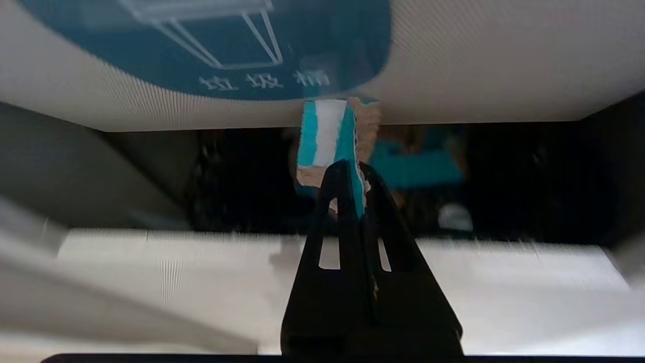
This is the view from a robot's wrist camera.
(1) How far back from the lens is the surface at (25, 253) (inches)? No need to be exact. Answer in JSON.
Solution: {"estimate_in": 8}
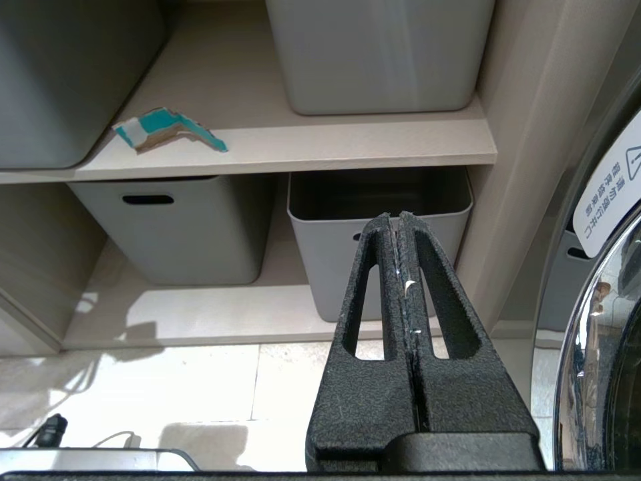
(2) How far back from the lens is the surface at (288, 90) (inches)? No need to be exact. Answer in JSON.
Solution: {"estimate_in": 20}
